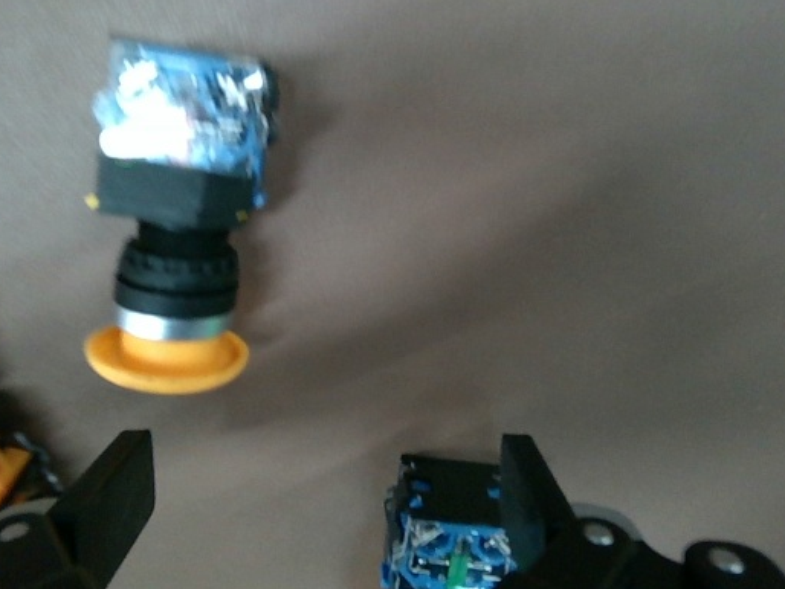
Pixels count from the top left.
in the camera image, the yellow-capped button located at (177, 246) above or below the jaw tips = Above.
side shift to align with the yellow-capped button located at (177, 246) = Left: 34 millimeters.
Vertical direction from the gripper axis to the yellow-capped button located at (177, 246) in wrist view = Up.
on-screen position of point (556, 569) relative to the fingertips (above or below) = Below.
